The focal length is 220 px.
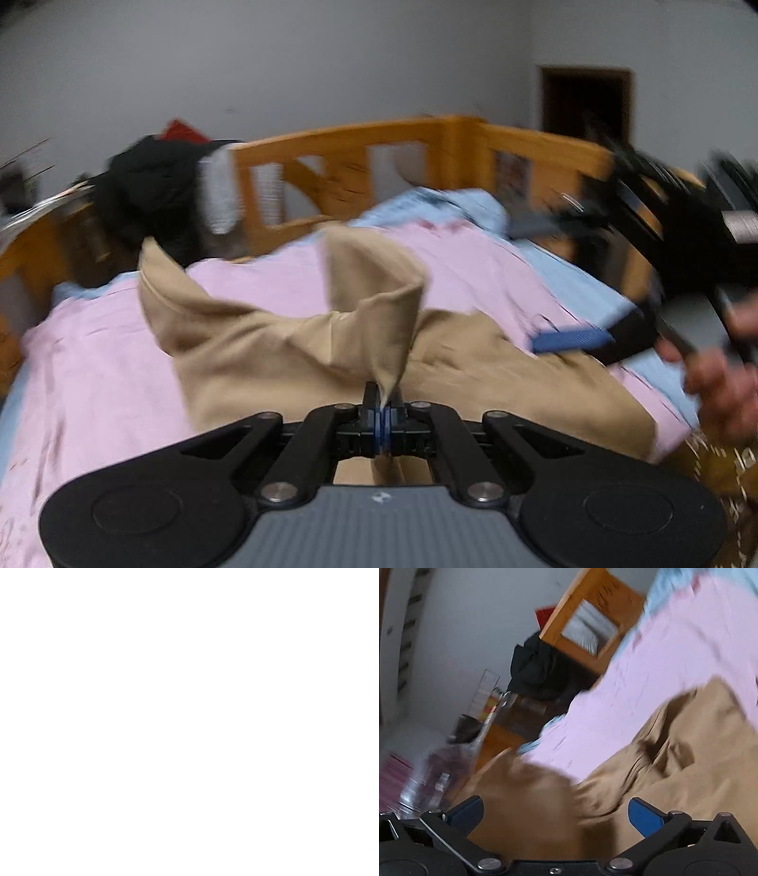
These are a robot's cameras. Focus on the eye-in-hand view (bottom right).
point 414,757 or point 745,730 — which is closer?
point 745,730

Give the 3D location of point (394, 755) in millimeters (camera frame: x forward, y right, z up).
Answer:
(2702, -2703, -442)

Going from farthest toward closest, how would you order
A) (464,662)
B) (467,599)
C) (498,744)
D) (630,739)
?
(464,662) → (467,599) → (498,744) → (630,739)

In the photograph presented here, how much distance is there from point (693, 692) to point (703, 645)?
11.3 cm

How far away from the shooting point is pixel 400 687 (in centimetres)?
275.6

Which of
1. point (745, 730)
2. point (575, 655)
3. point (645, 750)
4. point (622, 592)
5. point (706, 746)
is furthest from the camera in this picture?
point (575, 655)

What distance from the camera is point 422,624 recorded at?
7.239 feet

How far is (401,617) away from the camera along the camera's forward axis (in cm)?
183.3

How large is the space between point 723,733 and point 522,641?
238.5cm

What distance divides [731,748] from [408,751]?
3.85 meters

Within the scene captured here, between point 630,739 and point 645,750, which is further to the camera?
point 630,739

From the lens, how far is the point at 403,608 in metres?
1.76

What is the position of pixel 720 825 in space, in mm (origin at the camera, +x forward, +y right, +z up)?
(68, 62, -39)

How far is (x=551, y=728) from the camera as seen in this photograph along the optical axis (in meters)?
0.81

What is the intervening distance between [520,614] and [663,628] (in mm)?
2018

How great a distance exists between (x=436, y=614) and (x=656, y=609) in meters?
2.61

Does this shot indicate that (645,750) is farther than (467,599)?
No

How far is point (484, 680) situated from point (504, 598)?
1.10 m

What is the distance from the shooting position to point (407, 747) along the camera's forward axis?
291.7 centimetres

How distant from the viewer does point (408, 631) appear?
7.228 ft

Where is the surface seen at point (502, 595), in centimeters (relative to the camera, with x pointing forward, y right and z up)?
(199.4, -65.4, 132.7)

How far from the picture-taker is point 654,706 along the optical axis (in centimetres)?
39.2

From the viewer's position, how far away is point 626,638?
2.016ft
